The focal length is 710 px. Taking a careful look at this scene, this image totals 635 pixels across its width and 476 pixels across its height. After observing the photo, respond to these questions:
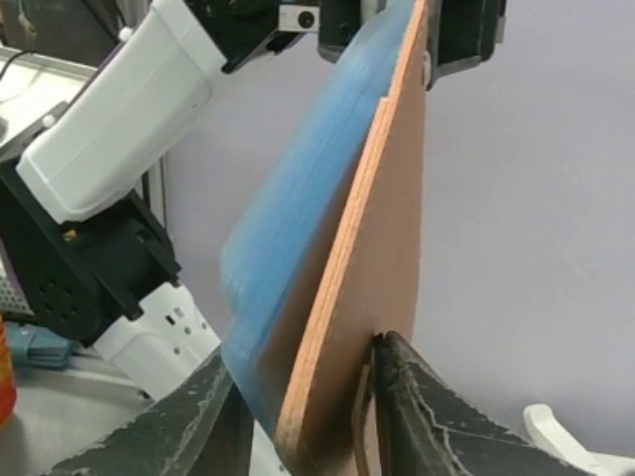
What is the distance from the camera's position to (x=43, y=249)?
45.6 centimetres

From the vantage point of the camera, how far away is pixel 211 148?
747 millimetres

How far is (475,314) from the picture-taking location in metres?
0.771

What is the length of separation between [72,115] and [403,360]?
0.356 m

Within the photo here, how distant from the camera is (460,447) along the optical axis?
0.276 feet

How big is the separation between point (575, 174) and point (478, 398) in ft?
0.946

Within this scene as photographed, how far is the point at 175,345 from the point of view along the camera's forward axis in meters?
0.480

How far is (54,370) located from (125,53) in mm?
570

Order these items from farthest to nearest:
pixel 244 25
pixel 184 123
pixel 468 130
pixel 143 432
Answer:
pixel 468 130 > pixel 184 123 > pixel 244 25 > pixel 143 432

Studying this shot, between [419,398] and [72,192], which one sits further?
[72,192]

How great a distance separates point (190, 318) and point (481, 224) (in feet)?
1.149

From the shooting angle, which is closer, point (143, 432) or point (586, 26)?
point (143, 432)

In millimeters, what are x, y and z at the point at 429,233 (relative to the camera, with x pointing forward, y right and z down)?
(740, 117, -5)

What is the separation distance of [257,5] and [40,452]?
57.6 cm

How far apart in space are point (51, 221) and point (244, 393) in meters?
0.376

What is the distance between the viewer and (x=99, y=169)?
0.435m

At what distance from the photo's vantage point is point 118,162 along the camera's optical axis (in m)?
0.429

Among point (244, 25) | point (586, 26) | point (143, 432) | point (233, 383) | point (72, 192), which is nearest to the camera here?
point (143, 432)

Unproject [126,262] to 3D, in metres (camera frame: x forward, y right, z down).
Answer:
(0.478, -0.129, 0.017)

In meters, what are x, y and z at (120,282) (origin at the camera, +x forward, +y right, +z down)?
(0.468, -0.130, 0.030)

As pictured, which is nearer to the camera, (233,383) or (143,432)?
(143,432)

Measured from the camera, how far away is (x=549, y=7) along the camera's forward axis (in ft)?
2.040

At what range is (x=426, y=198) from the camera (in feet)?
2.374
